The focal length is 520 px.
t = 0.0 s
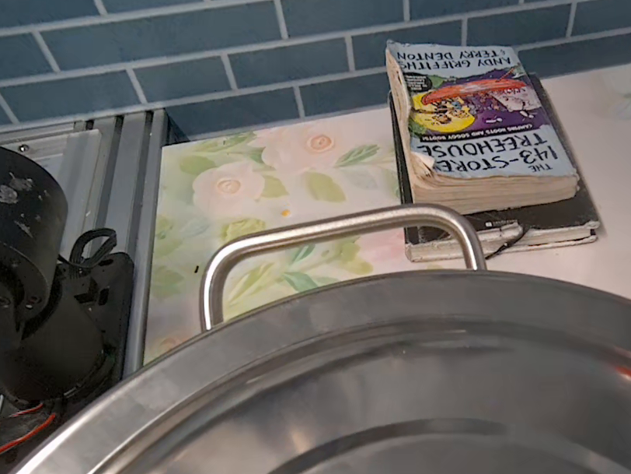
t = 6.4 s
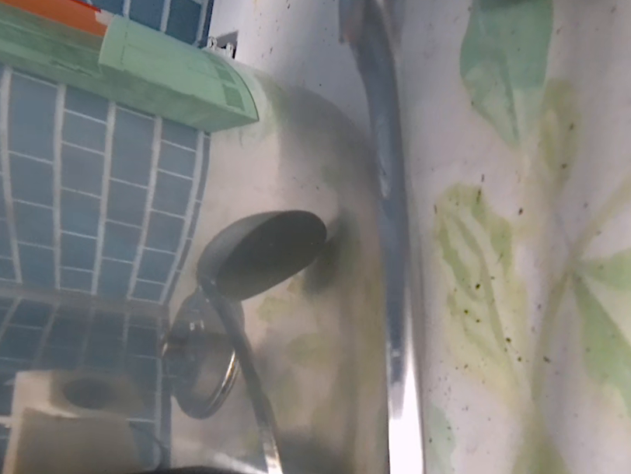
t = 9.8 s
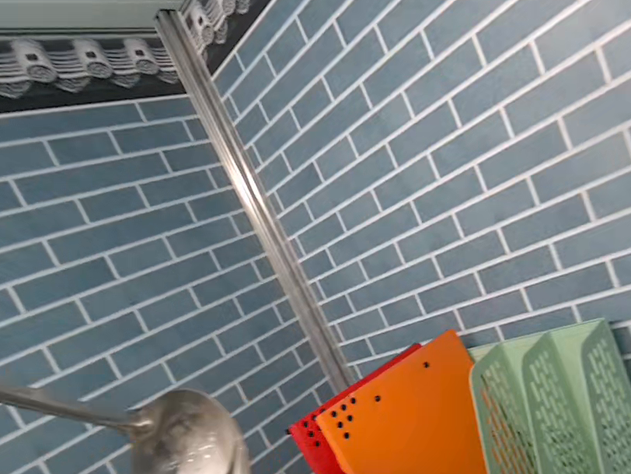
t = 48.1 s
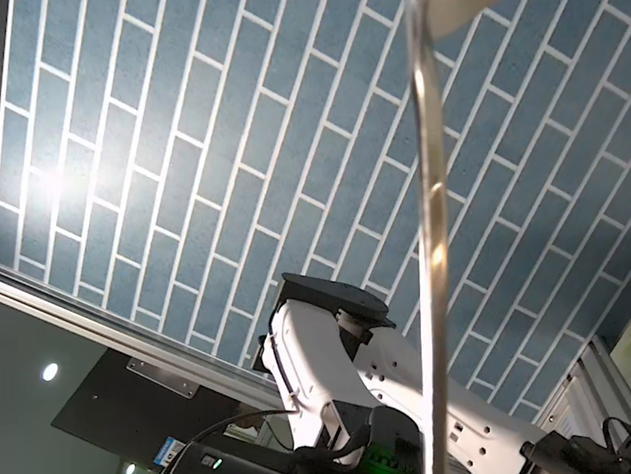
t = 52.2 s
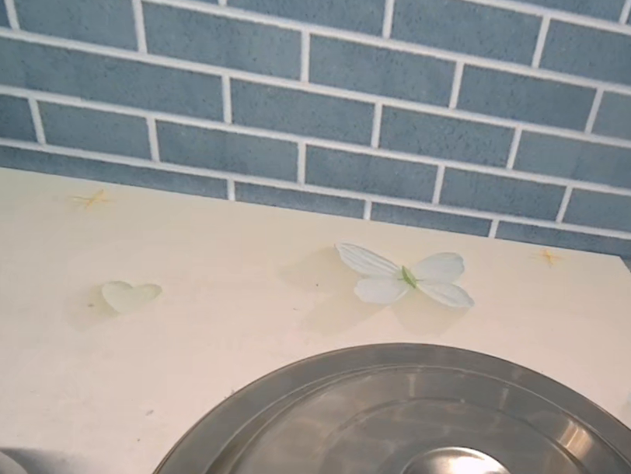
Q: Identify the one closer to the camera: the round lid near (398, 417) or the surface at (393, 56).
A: the round lid near (398, 417)
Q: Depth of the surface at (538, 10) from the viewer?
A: 40.9 centimetres
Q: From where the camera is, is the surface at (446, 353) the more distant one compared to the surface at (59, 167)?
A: nope
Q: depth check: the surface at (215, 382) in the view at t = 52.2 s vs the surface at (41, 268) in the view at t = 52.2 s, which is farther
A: the surface at (41, 268) in the view at t = 52.2 s
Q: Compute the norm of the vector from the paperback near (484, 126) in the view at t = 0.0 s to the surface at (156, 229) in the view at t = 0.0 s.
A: 29.6 centimetres
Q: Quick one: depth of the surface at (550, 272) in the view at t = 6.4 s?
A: 9.6 centimetres
